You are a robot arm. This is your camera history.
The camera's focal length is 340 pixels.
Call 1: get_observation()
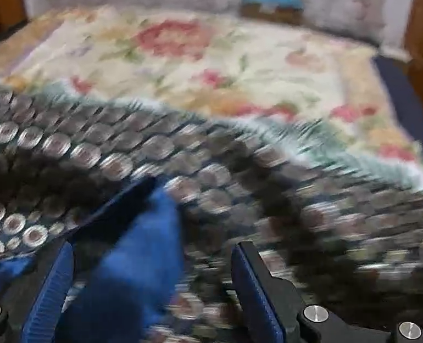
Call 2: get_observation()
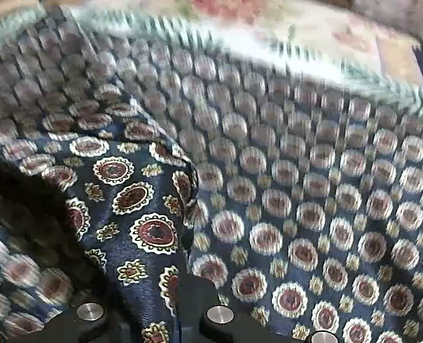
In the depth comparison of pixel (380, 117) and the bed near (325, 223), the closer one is the bed near (325, 223).
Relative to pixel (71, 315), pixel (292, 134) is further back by 13.3 centimetres.
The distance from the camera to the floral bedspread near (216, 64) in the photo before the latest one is 95.9 centimetres.
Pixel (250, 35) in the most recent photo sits 93.6 centimetres from the camera.
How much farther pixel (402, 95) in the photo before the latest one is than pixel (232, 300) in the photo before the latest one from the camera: 78.2 centimetres.
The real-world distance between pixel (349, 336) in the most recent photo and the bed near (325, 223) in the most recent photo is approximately 6.0 centimetres.
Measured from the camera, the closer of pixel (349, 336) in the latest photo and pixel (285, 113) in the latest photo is pixel (349, 336) in the latest photo.
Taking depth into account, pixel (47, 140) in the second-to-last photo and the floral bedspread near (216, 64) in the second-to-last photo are 82.8 centimetres apart.
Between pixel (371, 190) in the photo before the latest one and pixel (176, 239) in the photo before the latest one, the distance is 13.0 centimetres.
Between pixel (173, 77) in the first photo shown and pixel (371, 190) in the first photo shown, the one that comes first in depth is pixel (371, 190) in the first photo shown.
